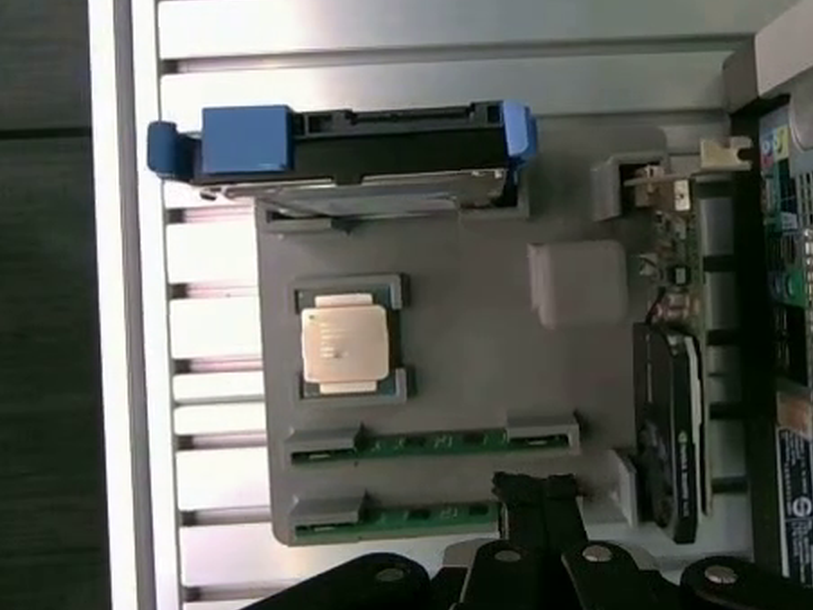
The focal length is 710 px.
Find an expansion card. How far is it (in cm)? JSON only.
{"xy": [670, 427], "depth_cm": 30.1}
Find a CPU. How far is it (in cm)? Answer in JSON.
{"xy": [346, 342], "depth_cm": 35.2}
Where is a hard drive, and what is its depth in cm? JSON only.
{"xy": [351, 144], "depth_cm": 22.1}
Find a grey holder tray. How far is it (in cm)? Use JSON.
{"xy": [470, 319], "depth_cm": 36.7}
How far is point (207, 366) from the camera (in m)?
0.38
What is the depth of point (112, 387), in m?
0.37
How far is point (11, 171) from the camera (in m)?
1.21
